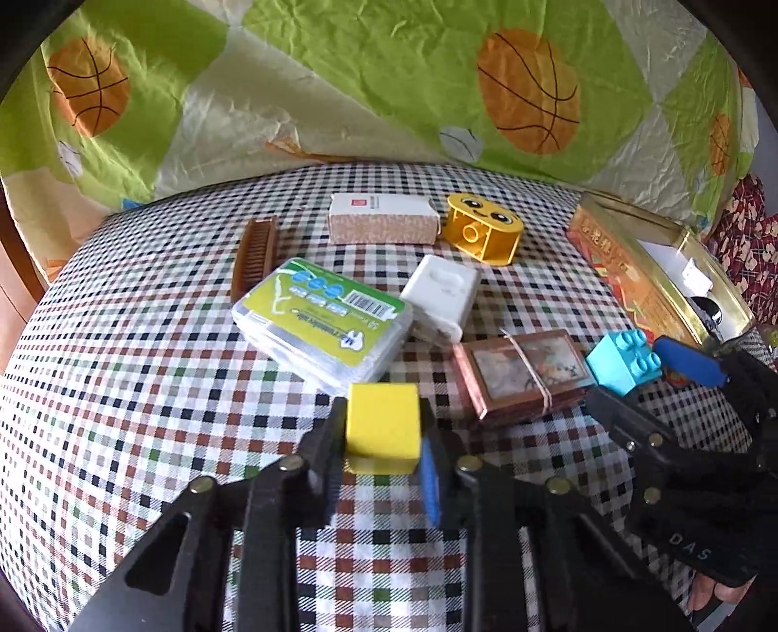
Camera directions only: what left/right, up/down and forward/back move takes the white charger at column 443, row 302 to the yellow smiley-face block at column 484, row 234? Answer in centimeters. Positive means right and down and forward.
(+4.3, -5.5, +4.8)

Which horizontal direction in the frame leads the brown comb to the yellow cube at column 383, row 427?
right

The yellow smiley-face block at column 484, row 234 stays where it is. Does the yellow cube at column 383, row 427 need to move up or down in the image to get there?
up

